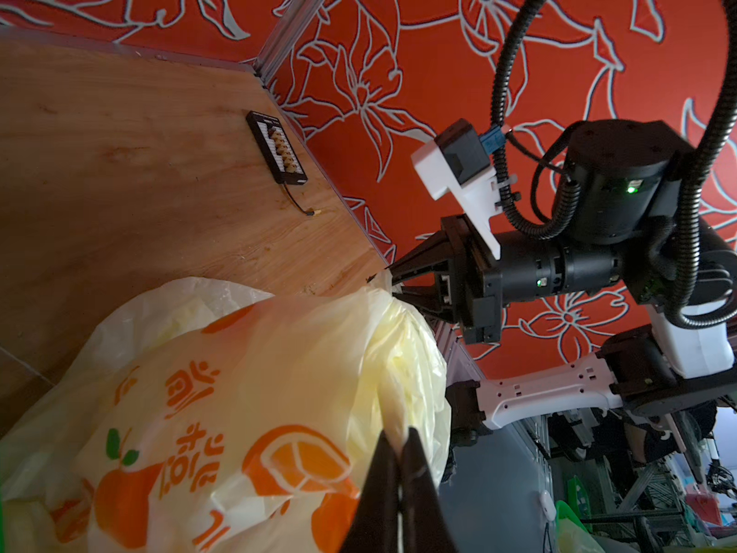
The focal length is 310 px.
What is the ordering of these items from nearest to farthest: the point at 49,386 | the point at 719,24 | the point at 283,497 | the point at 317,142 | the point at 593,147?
1. the point at 283,497
2. the point at 593,147
3. the point at 49,386
4. the point at 719,24
5. the point at 317,142

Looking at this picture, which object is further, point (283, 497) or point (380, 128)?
point (380, 128)

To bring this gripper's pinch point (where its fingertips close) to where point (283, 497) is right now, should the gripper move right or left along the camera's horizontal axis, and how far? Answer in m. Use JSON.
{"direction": "left", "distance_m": 0.047}

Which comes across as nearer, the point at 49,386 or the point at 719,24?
the point at 49,386

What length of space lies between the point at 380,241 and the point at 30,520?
69.0 centimetres

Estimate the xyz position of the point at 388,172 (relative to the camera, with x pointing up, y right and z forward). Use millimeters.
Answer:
(236, 52, 742)

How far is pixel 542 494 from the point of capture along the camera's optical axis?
790mm

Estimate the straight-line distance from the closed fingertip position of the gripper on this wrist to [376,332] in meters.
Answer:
0.06

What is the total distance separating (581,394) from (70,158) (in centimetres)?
70.5

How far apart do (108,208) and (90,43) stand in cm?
26.9

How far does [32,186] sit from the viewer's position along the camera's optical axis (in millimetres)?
349

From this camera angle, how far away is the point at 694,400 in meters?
0.33

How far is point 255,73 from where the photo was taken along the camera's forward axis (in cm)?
74.5

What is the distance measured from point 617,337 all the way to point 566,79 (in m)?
0.43

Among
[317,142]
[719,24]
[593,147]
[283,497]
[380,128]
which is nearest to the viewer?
[283,497]

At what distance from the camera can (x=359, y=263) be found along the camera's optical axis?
0.68m

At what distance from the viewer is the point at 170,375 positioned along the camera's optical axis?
0.20 metres

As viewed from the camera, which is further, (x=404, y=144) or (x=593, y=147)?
(x=404, y=144)

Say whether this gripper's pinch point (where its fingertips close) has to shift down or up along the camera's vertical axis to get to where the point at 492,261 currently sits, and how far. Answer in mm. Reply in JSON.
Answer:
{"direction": "up", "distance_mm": 58}

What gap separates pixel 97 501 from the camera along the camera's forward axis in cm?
19.1

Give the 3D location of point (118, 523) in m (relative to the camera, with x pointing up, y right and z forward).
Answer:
(-0.119, -0.127, 0.177)

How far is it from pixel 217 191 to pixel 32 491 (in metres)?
0.37

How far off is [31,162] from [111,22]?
0.27m

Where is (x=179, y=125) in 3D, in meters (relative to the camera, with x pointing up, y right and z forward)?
(0.221, -0.290, 0.507)

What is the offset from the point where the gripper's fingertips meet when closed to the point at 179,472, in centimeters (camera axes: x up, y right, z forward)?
(-4.2, -10.1, 6.9)

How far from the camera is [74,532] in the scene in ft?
0.78

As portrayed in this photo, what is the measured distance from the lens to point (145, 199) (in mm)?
422
